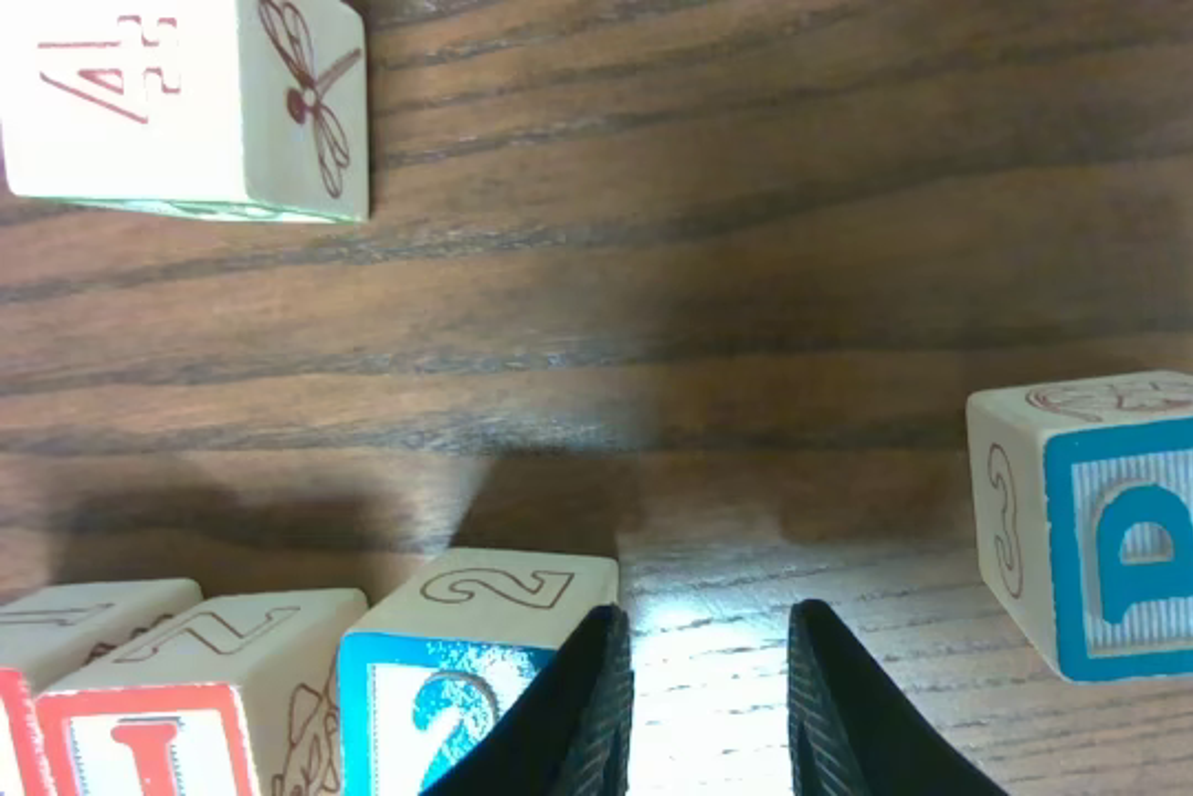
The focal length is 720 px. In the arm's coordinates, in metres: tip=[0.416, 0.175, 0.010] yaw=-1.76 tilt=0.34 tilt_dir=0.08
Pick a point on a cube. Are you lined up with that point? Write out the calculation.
Cube: pixel (445, 653)
Spot straight below the gripper: (712, 597)
Error right in the image: about -0.031 m
Error up in the image: about 0.002 m
Image right, in the arm's axes = (cos(yaw), sin(yaw)) = (cos(-1.76), sin(-1.76)) = (-0.188, -0.982)
Image up, in the arm's axes = (-sin(yaw), cos(yaw)) = (0.982, -0.188)
Move = error right * image right + error up * image up = -0.031 * (-0.188, -0.982) + 0.002 * (0.982, -0.188) = (0.008, 0.030) m
Target = tip + move = (0.416, 0.175) + (0.008, 0.030) = (0.424, 0.205) m
Distance to move = sqrt(0.008^2 + 0.030^2) = 0.031 m
Lined up (within 0.02 m)? 0.031 >= 0.02, so no
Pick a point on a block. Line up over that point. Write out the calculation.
Block: pixel (1156, 474)
Spot straight below the gripper: (712, 597)
Error right in the image: about 0.051 m
Error up in the image: about 0.028 m
Image right, in the arm's axes = (cos(yaw), sin(yaw)) = (cos(-1.76), sin(-1.76)) = (-0.188, -0.982)
Image up, in the arm's axes = (-sin(yaw), cos(yaw)) = (0.982, -0.188)
Move = error right * image right + error up * image up = 0.051 * (-0.188, -0.982) + 0.028 * (0.982, -0.188) = (0.018, -0.055) m
Target = tip + move = (0.416, 0.175) + (0.018, -0.055) = (0.434, 0.120) m
Distance to move = sqrt(0.018^2 + (-0.055)^2) = 0.058 m
Lined up before moving (within 0.02 m)? 0.058 >= 0.02, so no
